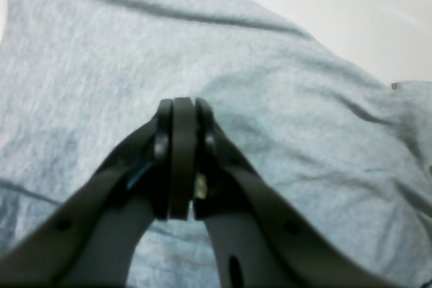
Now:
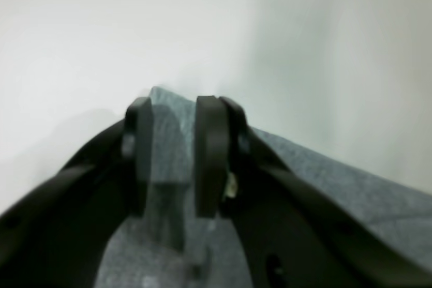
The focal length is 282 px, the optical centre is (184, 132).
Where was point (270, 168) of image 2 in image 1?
on the gripper
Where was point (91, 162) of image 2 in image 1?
on the gripper
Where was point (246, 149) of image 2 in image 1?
on the gripper
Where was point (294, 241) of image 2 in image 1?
on the gripper
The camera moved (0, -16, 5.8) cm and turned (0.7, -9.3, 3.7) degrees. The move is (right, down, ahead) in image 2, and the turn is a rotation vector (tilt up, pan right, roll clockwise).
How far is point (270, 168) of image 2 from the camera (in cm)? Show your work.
Match in image 1: it moves with the camera, so can't triangulate
Depth by eye ~ 8.3 cm
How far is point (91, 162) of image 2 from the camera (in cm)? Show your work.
Match in image 1: it moves with the camera, so can't triangulate
Depth by eye ~ 8.4 cm
